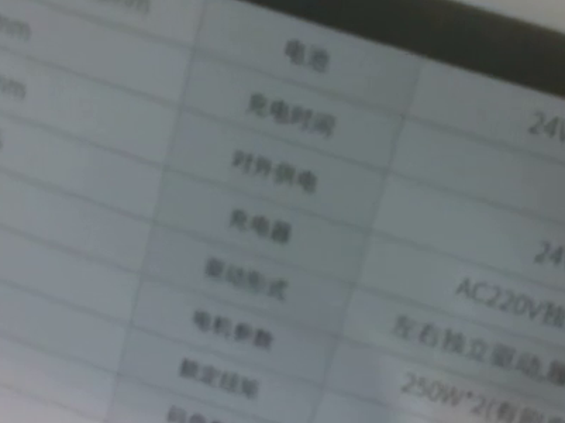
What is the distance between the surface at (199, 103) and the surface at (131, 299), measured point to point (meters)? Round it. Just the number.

0.03

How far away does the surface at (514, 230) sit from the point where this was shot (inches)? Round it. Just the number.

5

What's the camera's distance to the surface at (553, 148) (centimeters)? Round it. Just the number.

12

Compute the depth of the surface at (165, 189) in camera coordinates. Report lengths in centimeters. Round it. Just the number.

13

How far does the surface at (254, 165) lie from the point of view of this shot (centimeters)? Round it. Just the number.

13

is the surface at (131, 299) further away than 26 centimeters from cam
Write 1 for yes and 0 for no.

0

